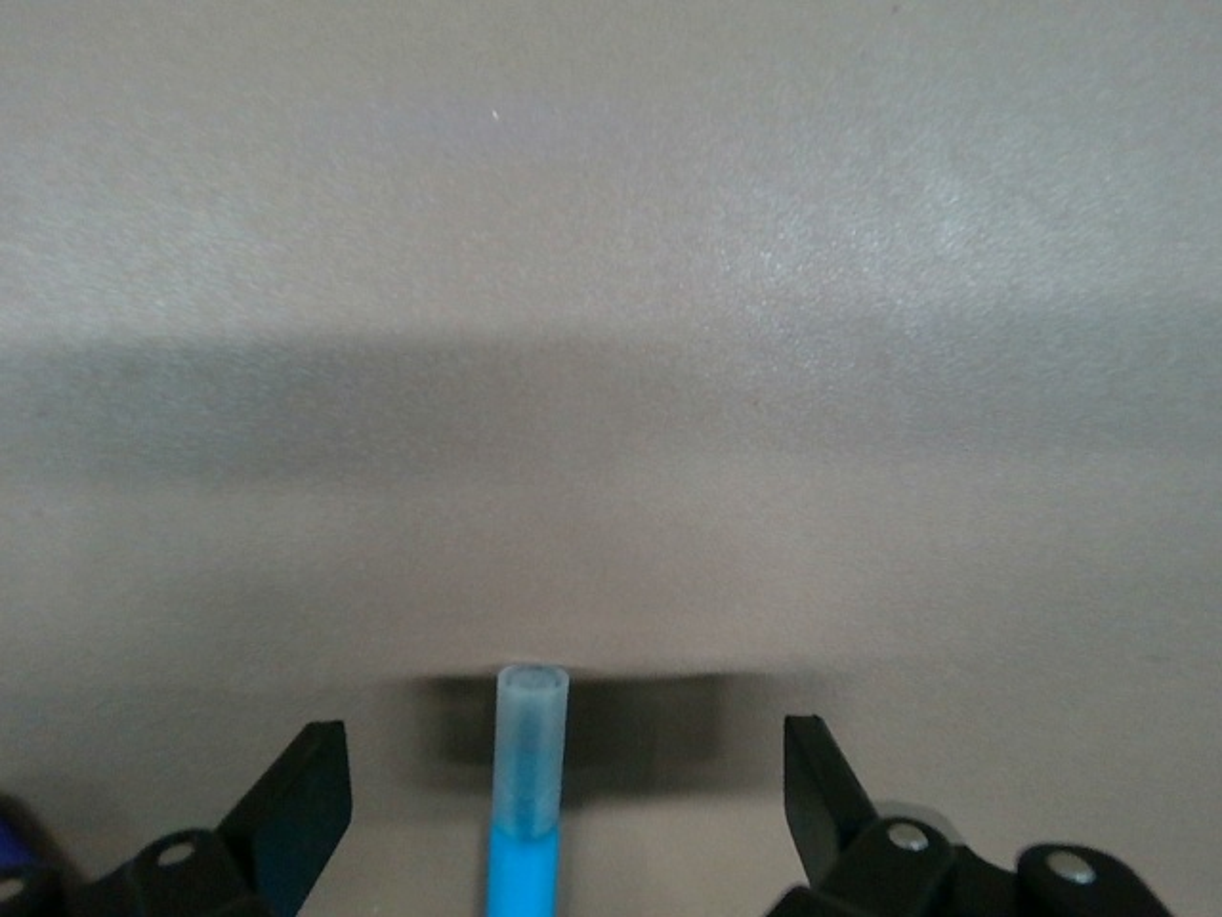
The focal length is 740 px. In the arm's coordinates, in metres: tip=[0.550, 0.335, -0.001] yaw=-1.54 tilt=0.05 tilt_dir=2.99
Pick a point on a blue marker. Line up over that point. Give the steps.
Blue marker: pixel (531, 692)
Where the gripper would land: (566, 730)
Gap right in the picture ≈ -0.007 m
Gap up in the picture ≈ 0.010 m
Picture right, in the arm's axes = (cos(yaw), sin(yaw)) = (cos(-1.54), sin(-1.54)) = (0.031, -1.000)
Picture up, in the arm's axes = (-sin(yaw), cos(yaw)) = (1.000, 0.031)
Move = gap right × picture right + gap up × picture up = -0.007 × (0.031, -1.000) + 0.010 × (1.000, 0.031) = (0.010, 0.007) m
Target = tip + move = (0.550, 0.335) + (0.010, 0.007) = (0.560, 0.342) m
Distance to move = √(0.010² + 0.007²) = 0.012 m
Lined up before the move (within 0.02 m)? 0.012 < 0.02, so yes
